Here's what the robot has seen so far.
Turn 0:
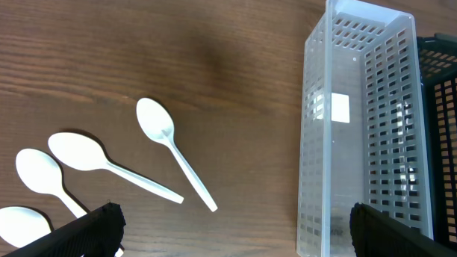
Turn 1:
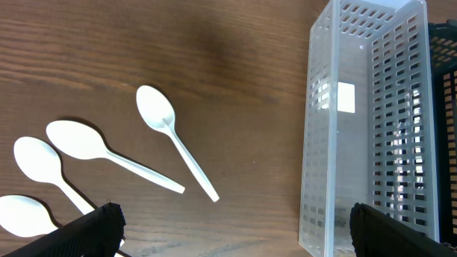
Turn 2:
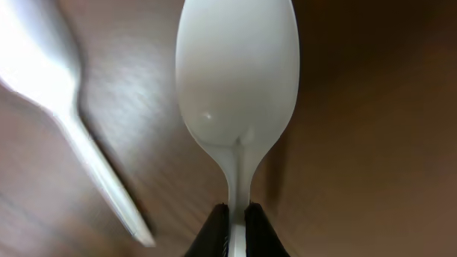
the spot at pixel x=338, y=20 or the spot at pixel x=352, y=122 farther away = spot at pixel x=352, y=122
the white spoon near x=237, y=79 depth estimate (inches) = 4
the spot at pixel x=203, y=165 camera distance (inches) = 6
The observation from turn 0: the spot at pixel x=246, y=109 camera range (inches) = 14
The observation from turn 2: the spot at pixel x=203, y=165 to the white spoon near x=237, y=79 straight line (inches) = 2
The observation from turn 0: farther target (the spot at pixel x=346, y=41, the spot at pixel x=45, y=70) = spot at pixel x=346, y=41
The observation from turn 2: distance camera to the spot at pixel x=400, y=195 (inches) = 6
